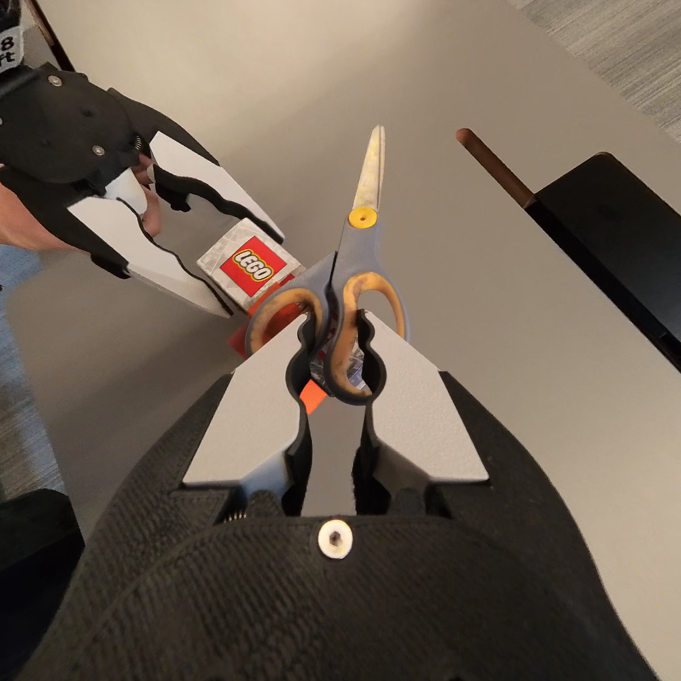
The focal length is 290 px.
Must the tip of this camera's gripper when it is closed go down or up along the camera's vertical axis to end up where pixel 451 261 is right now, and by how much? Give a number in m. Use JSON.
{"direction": "up", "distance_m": 0.073}

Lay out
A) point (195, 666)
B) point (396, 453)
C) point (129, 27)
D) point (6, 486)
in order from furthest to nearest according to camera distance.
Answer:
1. point (6, 486)
2. point (129, 27)
3. point (396, 453)
4. point (195, 666)

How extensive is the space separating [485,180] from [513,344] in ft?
0.63

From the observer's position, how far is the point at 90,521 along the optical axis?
29.6 centimetres

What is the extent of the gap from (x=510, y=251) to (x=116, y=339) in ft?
1.50

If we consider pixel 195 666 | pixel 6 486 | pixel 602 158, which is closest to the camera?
pixel 195 666

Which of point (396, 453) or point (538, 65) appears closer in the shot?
point (396, 453)

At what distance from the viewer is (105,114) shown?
17.3cm

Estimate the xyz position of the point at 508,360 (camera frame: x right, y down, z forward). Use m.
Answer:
(0.167, 0.020, 0.285)

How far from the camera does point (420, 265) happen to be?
1.034 ft

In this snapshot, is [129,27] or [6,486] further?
[6,486]

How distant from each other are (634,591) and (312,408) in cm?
30.8

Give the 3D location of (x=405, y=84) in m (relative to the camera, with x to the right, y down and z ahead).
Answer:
(0.083, -0.329, 0.366)

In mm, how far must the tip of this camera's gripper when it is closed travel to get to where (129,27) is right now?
743

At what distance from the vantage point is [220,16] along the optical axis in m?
0.48

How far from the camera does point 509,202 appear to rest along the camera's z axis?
0.32 meters

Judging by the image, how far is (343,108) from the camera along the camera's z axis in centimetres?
36.9

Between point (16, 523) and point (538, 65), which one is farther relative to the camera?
point (538, 65)

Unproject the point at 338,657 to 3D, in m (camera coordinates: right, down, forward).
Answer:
(0.000, 0.043, 0.038)

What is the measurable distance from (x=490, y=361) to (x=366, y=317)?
0.22 m

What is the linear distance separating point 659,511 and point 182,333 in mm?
490

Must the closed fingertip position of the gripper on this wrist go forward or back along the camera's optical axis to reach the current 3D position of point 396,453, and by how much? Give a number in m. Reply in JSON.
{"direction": "back", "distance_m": 0.084}

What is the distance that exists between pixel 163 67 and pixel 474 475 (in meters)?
0.71

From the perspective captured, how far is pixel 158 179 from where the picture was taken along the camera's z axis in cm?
19.4

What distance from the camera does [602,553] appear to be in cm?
24.4

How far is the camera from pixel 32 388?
0.33 metres

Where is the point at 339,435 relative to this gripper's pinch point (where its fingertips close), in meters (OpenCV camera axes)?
(0.001, 0.109, 0.135)
